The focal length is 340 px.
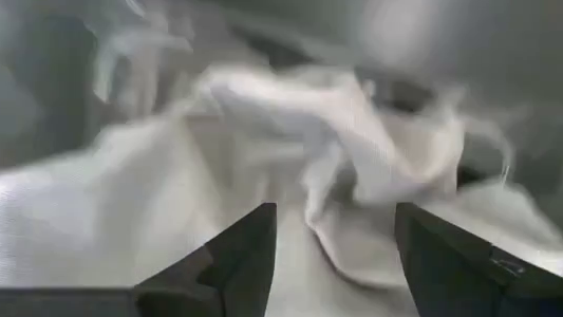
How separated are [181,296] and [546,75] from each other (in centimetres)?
21.0

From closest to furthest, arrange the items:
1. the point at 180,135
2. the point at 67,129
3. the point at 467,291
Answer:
1. the point at 467,291
2. the point at 180,135
3. the point at 67,129

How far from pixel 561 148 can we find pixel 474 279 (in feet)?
0.570

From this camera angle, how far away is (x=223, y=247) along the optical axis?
2.94 inches

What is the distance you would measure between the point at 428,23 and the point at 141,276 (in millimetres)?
185

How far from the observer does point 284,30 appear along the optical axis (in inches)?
6.79

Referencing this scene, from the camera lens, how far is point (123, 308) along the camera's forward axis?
0.037m

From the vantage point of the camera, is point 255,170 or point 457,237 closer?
point 457,237

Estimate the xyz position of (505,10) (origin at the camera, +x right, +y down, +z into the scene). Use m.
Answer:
(0.114, -0.076, 0.164)

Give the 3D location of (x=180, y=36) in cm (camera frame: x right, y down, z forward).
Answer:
(-5.1, -6.1, 17.5)

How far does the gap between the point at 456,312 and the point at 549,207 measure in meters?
0.171

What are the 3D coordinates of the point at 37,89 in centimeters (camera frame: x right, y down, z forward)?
(-12.6, -3.6, 18.6)

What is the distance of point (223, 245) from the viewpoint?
0.075 metres

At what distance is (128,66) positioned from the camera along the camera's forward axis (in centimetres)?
17.9

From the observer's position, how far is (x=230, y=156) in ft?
0.554

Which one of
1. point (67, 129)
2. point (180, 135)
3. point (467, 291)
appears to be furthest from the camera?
point (67, 129)

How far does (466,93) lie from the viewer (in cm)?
17.6

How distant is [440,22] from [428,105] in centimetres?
4.2

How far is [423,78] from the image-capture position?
0.176 metres

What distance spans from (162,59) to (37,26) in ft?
0.207

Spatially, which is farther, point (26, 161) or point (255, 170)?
point (26, 161)

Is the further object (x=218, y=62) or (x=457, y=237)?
(x=218, y=62)

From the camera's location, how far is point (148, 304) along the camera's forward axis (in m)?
0.038
